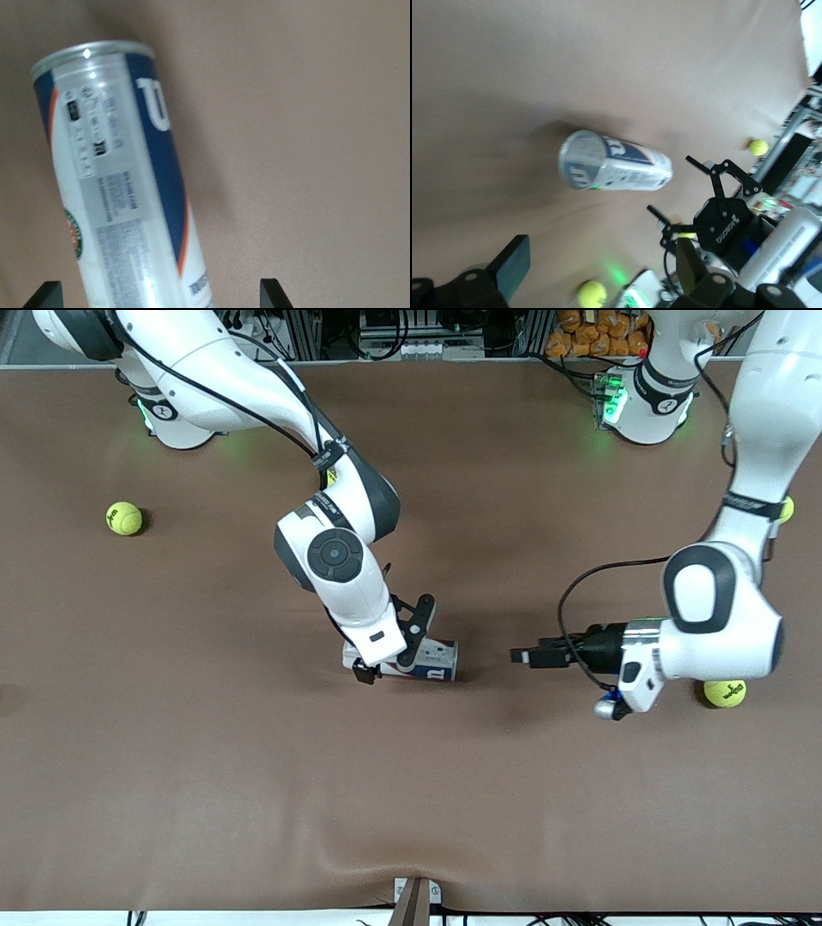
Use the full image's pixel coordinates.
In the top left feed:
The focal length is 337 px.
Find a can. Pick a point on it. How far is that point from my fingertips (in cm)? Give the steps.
Where the fingertips would meet: pixel (161, 284), depth ≈ 16.4 cm
Can: pixel (132, 240), depth ≈ 16.5 cm
Ahead = object depth - fingertip depth = 16.5 - 16.4 = 0.1 cm
Right of the fingertips ≈ -1.5 cm
Down from the fingertips ≈ -2.2 cm
Total distance = sqrt(ahead^2 + right^2 + down^2) = sqrt(0.1^2 + (-1.5)^2 + (-2.2)^2) = 2.7 cm
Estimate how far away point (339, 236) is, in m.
0.25
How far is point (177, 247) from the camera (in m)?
0.17
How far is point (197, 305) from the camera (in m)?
0.17
